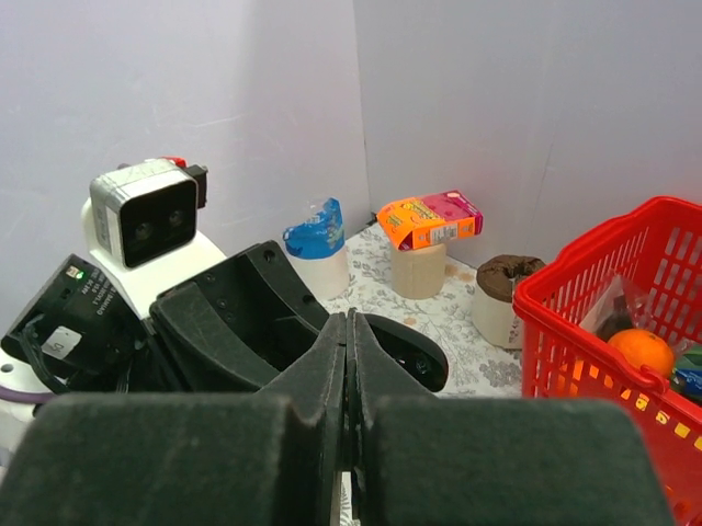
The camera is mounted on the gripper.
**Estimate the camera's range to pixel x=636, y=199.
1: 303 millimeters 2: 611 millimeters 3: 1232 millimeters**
2

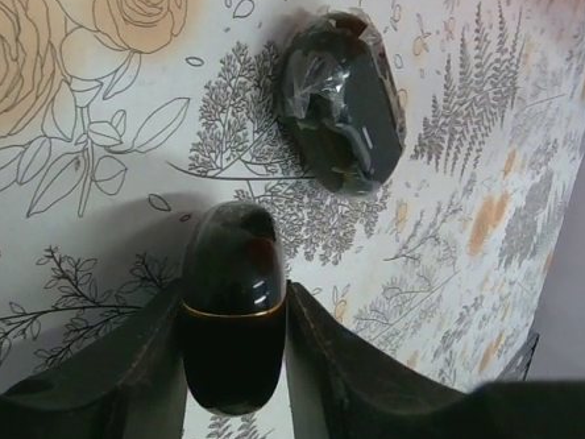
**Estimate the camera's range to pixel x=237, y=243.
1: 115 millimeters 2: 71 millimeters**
1

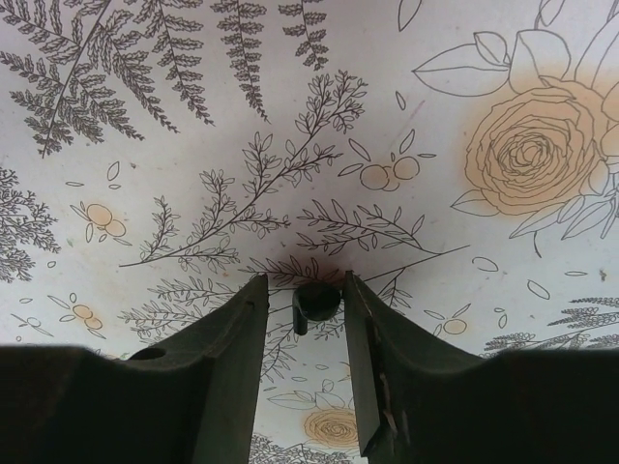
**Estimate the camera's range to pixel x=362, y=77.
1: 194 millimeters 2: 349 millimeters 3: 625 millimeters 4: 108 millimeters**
4

